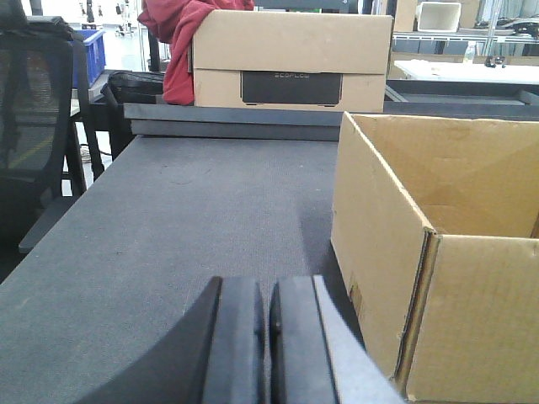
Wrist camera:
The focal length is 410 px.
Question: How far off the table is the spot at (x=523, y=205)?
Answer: 7.8 cm

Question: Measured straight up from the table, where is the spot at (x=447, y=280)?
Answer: 16.3 cm

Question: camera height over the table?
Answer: 33.6 cm

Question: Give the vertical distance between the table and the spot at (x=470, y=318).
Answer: 13.1 cm

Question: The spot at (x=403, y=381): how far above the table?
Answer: 6.2 cm

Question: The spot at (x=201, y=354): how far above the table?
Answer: 27.8 cm

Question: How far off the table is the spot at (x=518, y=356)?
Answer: 9.6 cm

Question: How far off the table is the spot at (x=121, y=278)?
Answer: 0.0 cm

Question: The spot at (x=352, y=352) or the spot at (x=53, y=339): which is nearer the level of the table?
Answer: The spot at (x=53, y=339)

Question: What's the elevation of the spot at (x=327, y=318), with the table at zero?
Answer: 27.6 cm

